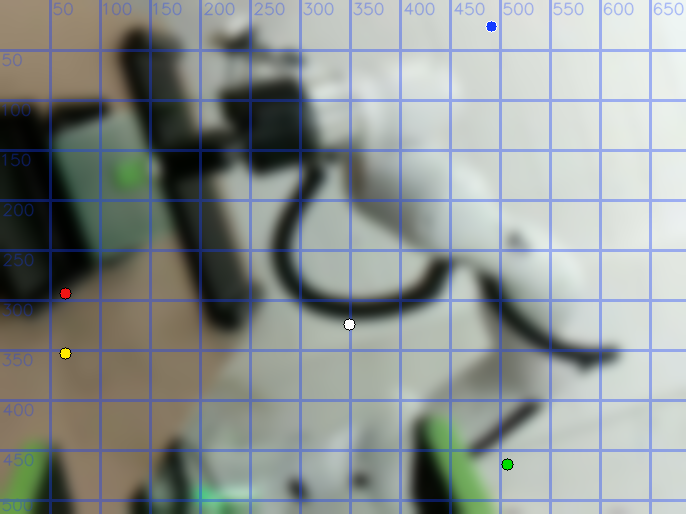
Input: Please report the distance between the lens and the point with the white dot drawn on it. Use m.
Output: 2.20
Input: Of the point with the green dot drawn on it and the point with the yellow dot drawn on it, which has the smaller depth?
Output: point with the yellow dot drawn on it
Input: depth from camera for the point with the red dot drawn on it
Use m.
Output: 0.58
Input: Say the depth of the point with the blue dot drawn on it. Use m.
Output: 2.01
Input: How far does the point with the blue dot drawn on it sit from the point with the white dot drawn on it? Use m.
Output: 1.10
